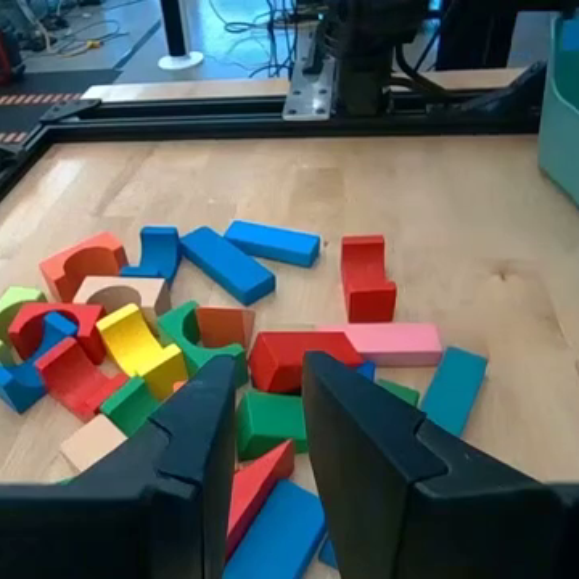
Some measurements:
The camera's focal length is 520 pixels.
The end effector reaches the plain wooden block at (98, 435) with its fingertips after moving 7.5 cm to the left, 11.0 cm down and 13.9 cm forward.
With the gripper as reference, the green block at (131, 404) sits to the left.
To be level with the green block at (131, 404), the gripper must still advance 16.2 cm.
